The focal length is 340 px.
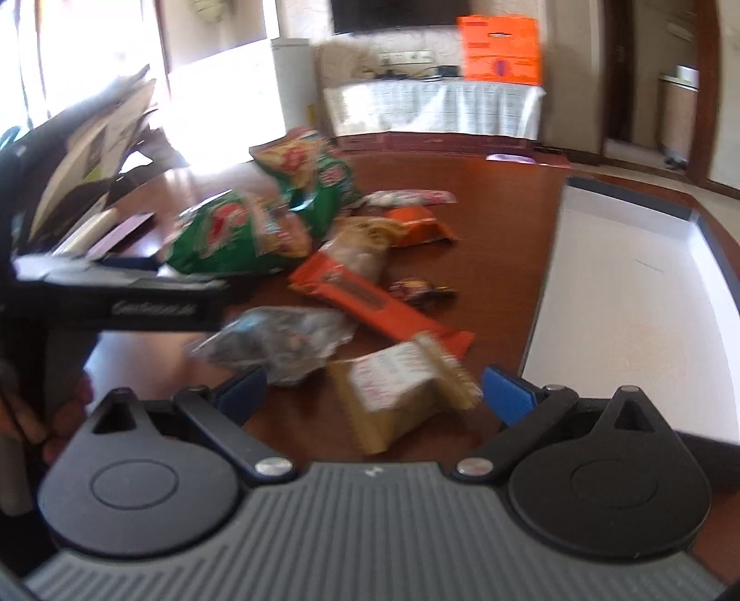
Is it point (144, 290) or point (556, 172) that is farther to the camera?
point (556, 172)

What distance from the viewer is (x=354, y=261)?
0.26 m

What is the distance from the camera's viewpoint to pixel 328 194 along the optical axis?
1.089ft

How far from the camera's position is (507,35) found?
1.29m

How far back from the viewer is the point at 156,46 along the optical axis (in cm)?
150.9

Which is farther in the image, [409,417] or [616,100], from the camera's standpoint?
[616,100]

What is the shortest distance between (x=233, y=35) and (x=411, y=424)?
2.96 meters

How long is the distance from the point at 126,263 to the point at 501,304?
0.929ft

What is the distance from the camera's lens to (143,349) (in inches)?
9.29

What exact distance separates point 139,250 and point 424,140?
176.0cm

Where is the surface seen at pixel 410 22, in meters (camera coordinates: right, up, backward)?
(0.216, 1.611, -1.670)

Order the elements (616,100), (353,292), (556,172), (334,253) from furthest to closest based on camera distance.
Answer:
1. (616,100)
2. (556,172)
3. (334,253)
4. (353,292)

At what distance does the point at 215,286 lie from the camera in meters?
0.14

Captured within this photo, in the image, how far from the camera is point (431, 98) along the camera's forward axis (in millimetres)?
1654

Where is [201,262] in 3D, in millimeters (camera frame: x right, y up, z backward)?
(-143, 16, -256)

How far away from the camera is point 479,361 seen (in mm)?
203

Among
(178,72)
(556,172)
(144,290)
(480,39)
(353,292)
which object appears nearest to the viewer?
(144,290)

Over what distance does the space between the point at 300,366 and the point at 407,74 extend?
228.1cm

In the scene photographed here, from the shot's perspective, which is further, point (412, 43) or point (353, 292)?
point (412, 43)

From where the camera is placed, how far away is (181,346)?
23.5 centimetres

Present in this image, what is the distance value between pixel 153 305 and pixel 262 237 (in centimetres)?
15.0

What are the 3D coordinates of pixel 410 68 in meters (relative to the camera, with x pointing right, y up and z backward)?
(0.231, 1.406, -1.926)

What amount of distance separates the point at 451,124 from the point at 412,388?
1849 millimetres
